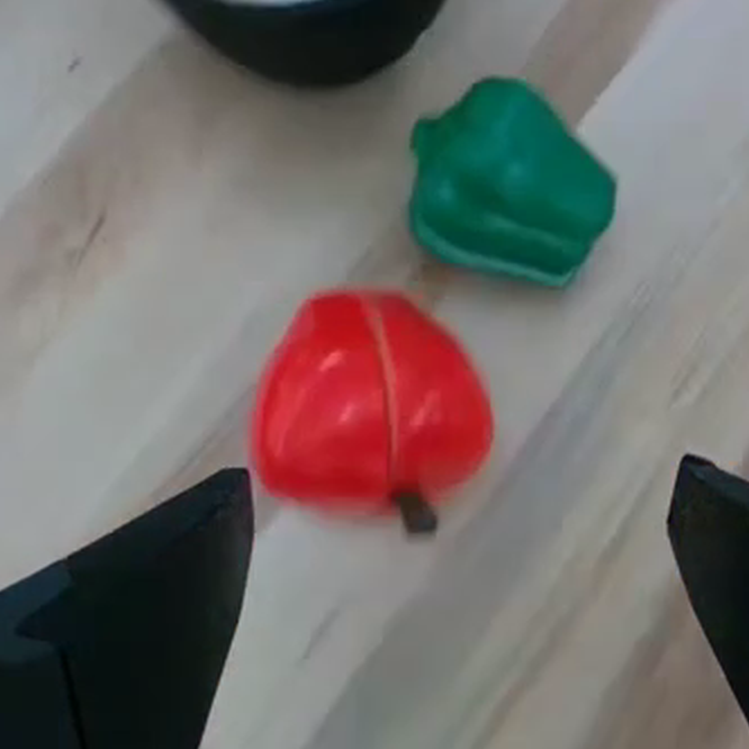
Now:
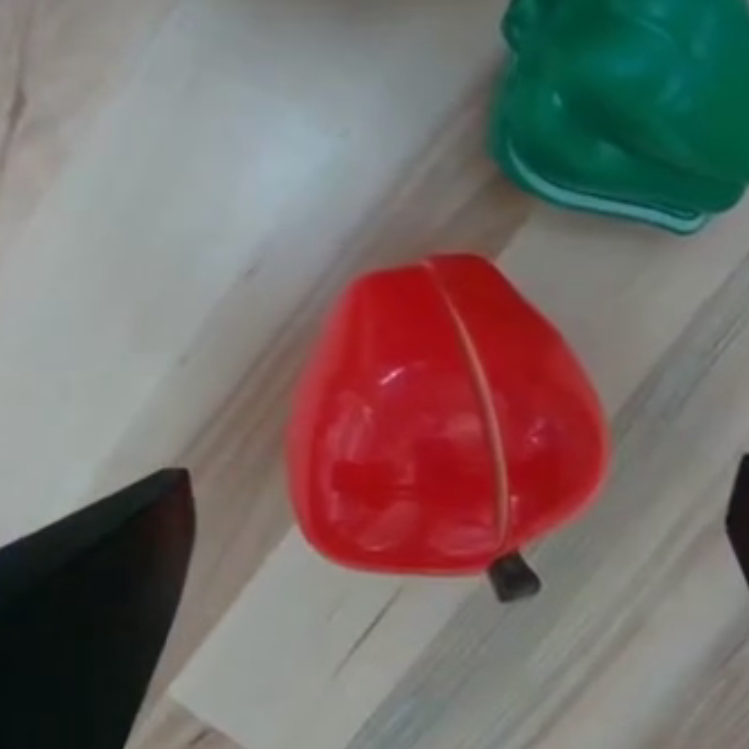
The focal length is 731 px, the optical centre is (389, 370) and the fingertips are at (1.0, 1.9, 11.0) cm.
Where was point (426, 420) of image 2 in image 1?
[345, 389]
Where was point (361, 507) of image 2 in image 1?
[295, 453]
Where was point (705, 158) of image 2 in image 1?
[551, 220]
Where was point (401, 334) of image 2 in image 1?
[333, 337]
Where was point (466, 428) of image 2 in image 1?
[373, 394]
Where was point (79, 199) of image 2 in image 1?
[131, 284]
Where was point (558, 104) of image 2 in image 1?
[448, 186]
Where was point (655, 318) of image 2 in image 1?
[554, 363]
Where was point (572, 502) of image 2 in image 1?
[464, 465]
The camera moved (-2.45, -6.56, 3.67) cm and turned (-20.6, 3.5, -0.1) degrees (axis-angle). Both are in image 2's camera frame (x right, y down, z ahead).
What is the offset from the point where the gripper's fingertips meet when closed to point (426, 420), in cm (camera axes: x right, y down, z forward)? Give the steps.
Same point in image 1: (345, 389)
Lens distortion: small
Without the rotation = (345, 389) rotated by (20.6, -3.5, 0.1) degrees = (296, 116)
Shift in y = 116 - 420 = -304 px
Pixels from centre = 116 - 370 = -254 px
Depth = (focal length × move down - pixels from centre × move ahead) / shift = (731 × (-6.56) - (-254) × 3.67) / (-304) = (-4795.36 - (-932.18)) / (-304) = -3863.18 / (-304) = 12.7 cm
Right of the camera = (x - centre x) × depth / focal length = (426 - 389) × 12.7 / 731 = 0.6 cm
Down from the camera = (y - centre y) × depth / focal length = (420 - 370) × 12.7 / 731 = 0.9 cm
Offset = (right, down, depth) - fingertips = (0.6, 0.9, 12.7) - (1.0, 1.9, 11.0) = (-0.4, -1.0, 1.7) cm
Would the fingertips close on that exact spot? no
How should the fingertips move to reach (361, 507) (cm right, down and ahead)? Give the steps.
Same point in image 1: (295, 453)
Lens distortion: small
Without the rotation = (295, 453) rotated by (20.6, -3.5, 0.1) degrees = (246, 185)
Shift in y = 185 - 507 = -322 px
Pixels from centre = 185 - 370 = -185 px
Depth = (focal length × move down - pixels from centre × move ahead) / shift = (731 × (-6.56) - (-185) × 3.67) / (-322) = (-4795.36 - (-678.95)) / (-322) = -4116.41 / (-322) = 12.8 cm
Right of the camera = (x - centre x) × depth / focal length = (361 - 389) × 12.8 / 731 = -0.5 cm
Down from the camera = (y - centre y) × depth / focal length = (507 - 370) × 12.8 / 731 = 2.4 cm
Offset = (right, down, depth) - fingertips = (-0.5, 2.4, 12.8) - (1.0, 1.9, 11.0) = (-1.5, 0.5, 1.8) cm
Would the fingertips close on that exact spot? no
